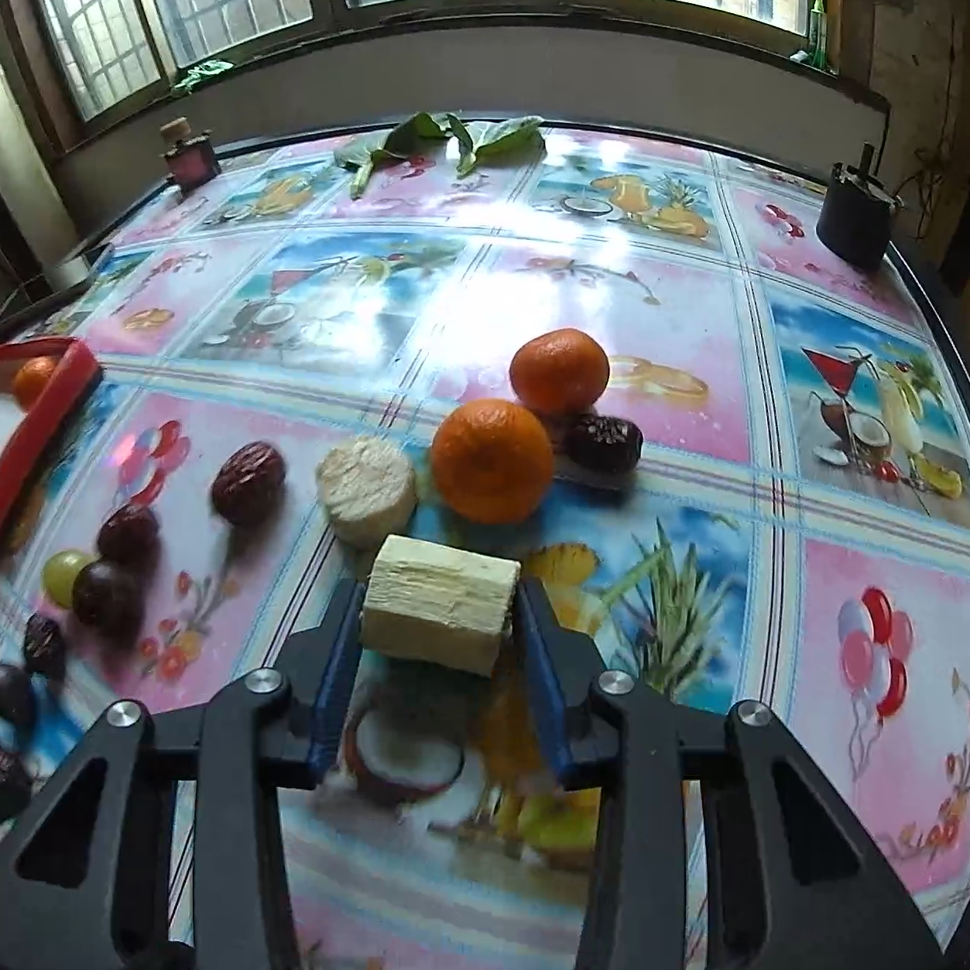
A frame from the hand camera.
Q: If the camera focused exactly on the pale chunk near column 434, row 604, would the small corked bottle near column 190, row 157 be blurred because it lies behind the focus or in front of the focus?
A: behind the focus
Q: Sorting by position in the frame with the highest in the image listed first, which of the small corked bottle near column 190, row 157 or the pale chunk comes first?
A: the small corked bottle
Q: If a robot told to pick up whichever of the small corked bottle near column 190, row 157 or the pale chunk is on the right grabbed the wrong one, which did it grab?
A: the small corked bottle
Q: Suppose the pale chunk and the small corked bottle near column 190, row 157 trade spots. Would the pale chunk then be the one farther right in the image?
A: no
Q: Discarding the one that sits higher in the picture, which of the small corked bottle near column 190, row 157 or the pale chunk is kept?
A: the pale chunk
